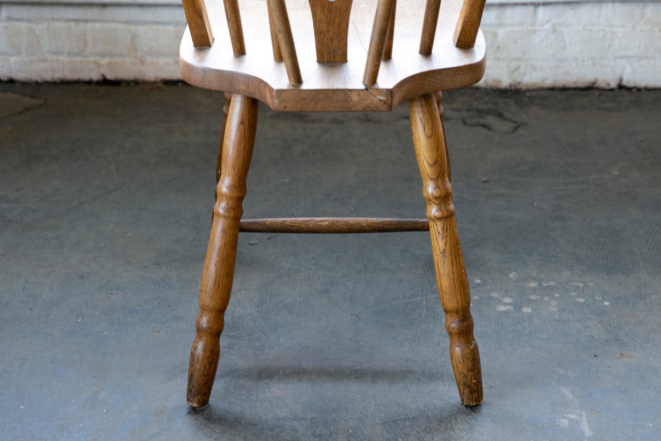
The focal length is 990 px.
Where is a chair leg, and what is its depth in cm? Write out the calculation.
Pixel: (221, 248)
Edge pixels: (197, 406), (244, 97)
Span in pixels = √((244 - 197)² + (406 - 97)²) = 313 px
Real span ≈ 41.0 cm
Distance from the camera = focal length × real span / span in pixels = 990 × 41.0 / 313 = 129.7 cm
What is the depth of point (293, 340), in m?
1.478
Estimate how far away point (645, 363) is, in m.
1.415
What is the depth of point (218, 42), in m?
1.286
